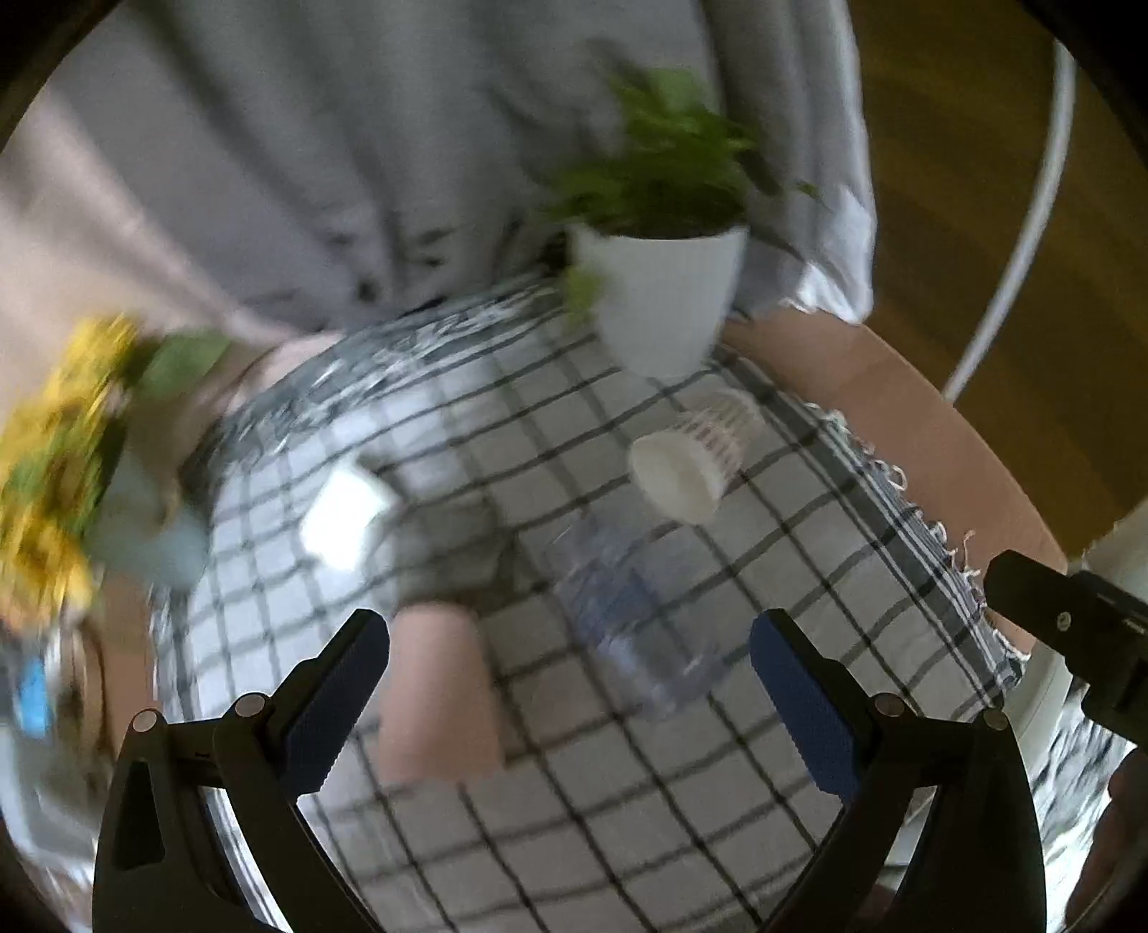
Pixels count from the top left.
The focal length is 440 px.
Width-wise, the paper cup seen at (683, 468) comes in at 6 cm.
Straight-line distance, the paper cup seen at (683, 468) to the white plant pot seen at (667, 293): 14 cm.
